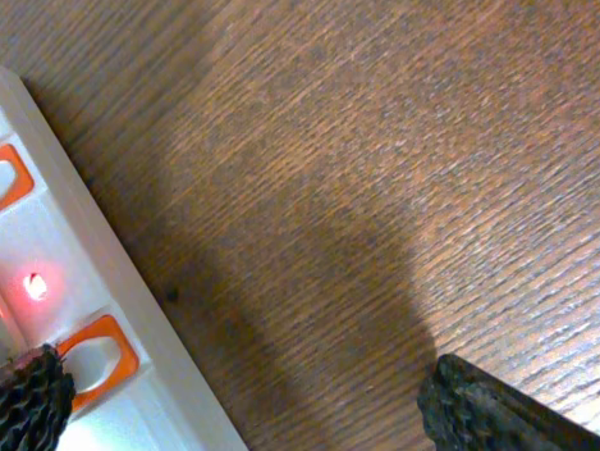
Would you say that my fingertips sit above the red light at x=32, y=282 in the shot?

No.

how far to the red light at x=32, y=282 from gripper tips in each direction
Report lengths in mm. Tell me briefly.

The move is 54 mm to the left, 14 mm up and 15 mm forward.

